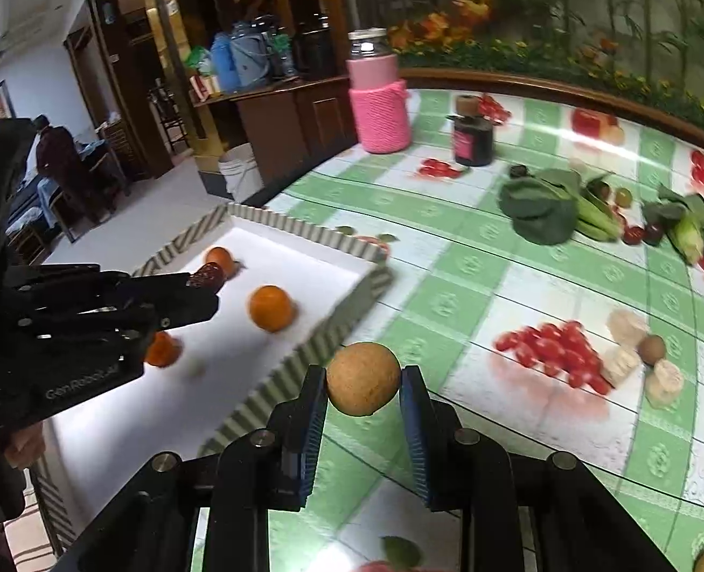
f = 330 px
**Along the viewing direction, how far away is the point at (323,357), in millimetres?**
220 millimetres

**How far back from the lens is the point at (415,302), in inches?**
9.8 inches

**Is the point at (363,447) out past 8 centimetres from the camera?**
yes

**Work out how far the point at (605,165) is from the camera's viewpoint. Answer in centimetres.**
35.0 centimetres

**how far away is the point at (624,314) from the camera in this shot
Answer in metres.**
0.178 metres

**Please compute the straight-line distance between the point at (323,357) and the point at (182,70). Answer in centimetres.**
221.1 centimetres

